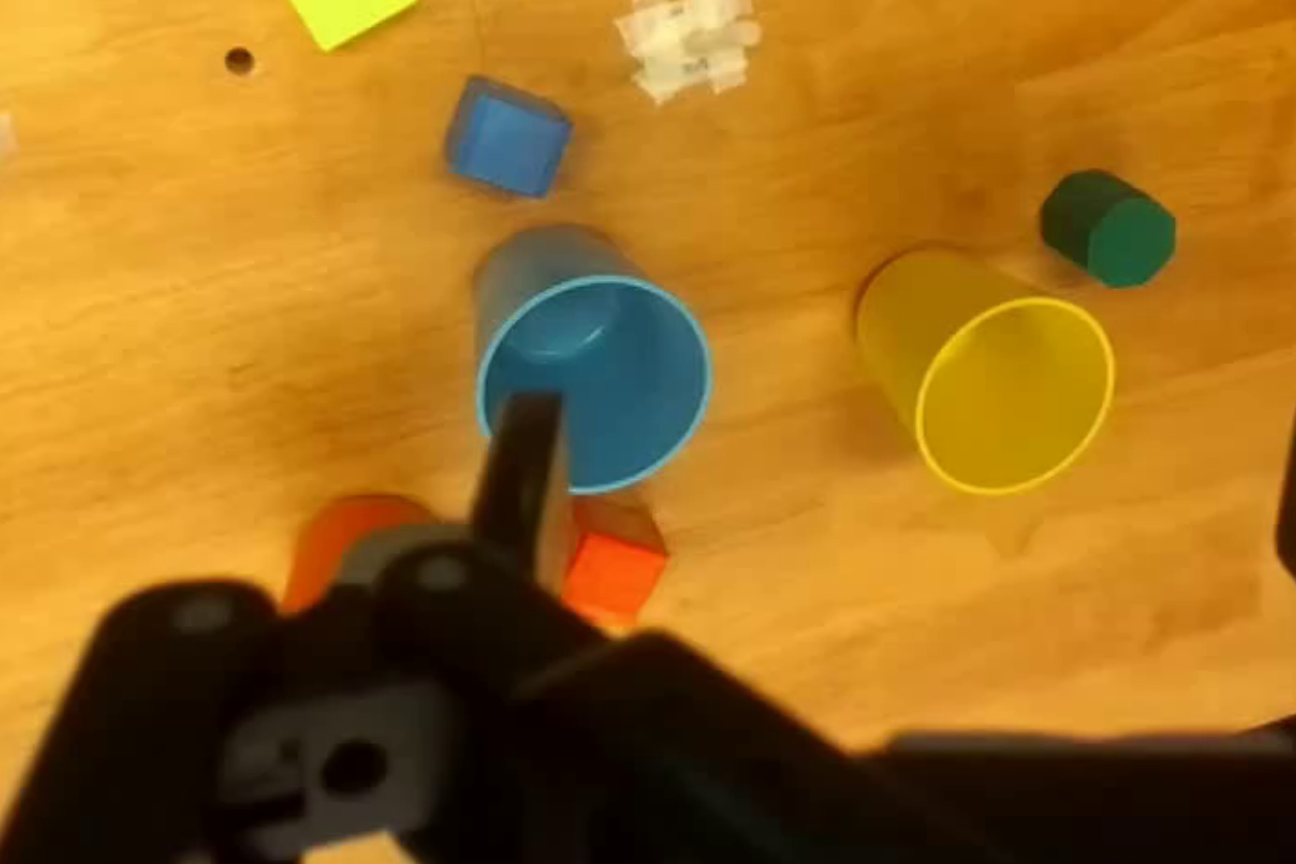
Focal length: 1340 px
| the yellow cup at (993, 369) est. width (cm) | 9.7 |
| the green block at (1106, 227) est. width (cm) | 3.6 |
| longest side of the green block at (1106, 227) (cm) | 5.2 |
| depth of the green block at (1106, 227) (cm) | 51.9 |
| lens-to-blue cup at (585, 333) distance (cm) | 51.5 |
